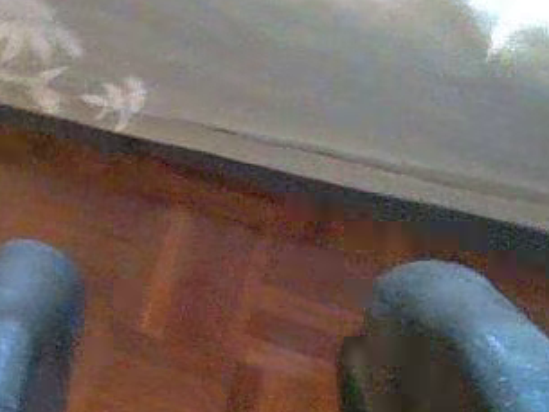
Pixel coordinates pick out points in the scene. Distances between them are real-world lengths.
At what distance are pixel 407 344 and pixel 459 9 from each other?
0.23 metres

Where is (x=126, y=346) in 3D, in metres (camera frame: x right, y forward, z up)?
(-0.144, 0.685, -0.137)

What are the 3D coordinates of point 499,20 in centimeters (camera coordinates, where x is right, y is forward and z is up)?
(8.4, 29.6, 7.0)

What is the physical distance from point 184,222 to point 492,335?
0.63 meters

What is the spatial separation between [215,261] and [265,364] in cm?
11.0

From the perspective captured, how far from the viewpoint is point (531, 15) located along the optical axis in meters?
0.29

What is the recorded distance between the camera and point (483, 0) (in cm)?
29.3

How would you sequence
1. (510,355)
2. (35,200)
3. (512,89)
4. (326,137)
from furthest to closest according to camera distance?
(35,200) > (326,137) > (512,89) > (510,355)

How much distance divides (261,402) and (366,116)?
1.328 ft

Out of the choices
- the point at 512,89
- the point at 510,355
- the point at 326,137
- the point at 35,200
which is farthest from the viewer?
the point at 35,200

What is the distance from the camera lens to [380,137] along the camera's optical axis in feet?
1.27

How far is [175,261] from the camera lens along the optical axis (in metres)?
0.70

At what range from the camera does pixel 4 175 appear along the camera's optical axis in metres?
0.68

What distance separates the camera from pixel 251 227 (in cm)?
71.1

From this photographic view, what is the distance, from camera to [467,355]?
7.9 cm

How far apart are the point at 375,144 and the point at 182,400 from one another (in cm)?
39.9

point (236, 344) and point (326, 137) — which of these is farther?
point (236, 344)

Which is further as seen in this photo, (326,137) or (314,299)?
(314,299)

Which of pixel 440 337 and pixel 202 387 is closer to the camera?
pixel 440 337

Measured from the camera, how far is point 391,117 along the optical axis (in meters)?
0.36

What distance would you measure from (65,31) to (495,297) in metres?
0.33

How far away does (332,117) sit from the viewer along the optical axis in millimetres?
380

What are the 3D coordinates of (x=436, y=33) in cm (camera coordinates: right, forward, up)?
(6.3, 30.5, 6.8)
